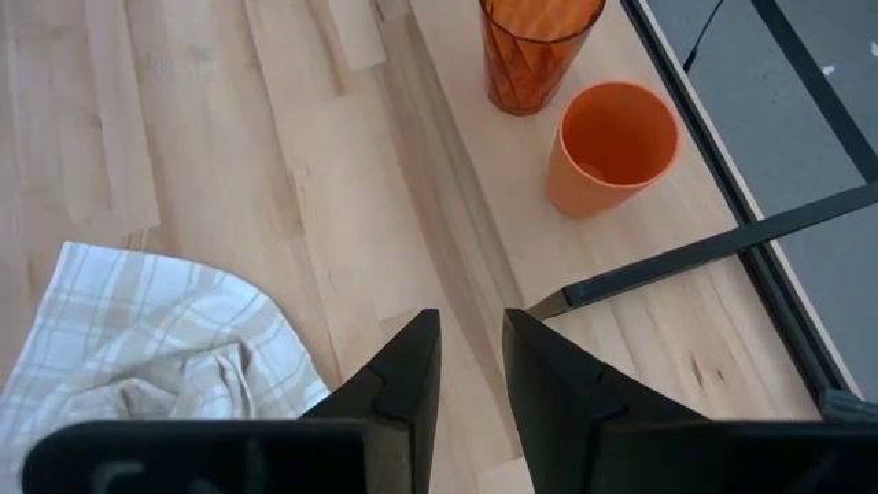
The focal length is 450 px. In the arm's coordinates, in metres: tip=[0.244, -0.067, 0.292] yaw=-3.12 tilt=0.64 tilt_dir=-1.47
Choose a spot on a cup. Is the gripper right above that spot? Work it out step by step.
Cup: pixel (613, 144)
Going straight down, the gripper lands at: (468, 365)
Offset right in the picture ≈ 0.118 m
Offset up in the picture ≈ 0.166 m
Picture right, in the arm's axes = (cos(yaw), sin(yaw)) = (cos(-3.12), sin(-3.12)) = (-1.000, -0.022)
Picture up, in the arm's axes = (-sin(yaw), cos(yaw)) = (0.022, -1.000)
Move = offset right × picture right + offset up × picture up = 0.118 × (-1.000, -0.022) + 0.166 × (0.022, -1.000) = (-0.114, -0.169) m
Goal = tip + move = (0.244, -0.067) + (-0.114, -0.169) = (0.130, -0.236) m
Length of the move = √((-0.114)² + (-0.169)²) = 0.204 m
Lined up (within 0.02 m)? 0.204 ≥ 0.02, so no
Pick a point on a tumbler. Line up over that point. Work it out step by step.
Tumbler: pixel (534, 50)
Going straight down, the gripper lands at: (468, 365)
Offset right in the picture ≈ 0.049 m
Offset up in the picture ≈ 0.209 m
Picture right, in the arm's axes = (cos(yaw), sin(yaw)) = (cos(-3.12), sin(-3.12)) = (-1.000, -0.022)
Picture up, in the arm's axes = (-sin(yaw), cos(yaw)) = (0.022, -1.000)
Move = offset right × picture right + offset up × picture up = 0.049 × (-1.000, -0.022) + 0.209 × (0.022, -1.000) = (-0.044, -0.210) m
Goal = tip + move = (0.244, -0.067) + (-0.044, -0.210) = (0.200, -0.277) m
Length of the move = √((-0.044)² + (-0.210)²) = 0.215 m
Lined up already (within 0.02 m)? 0.215 ≥ 0.02, so no
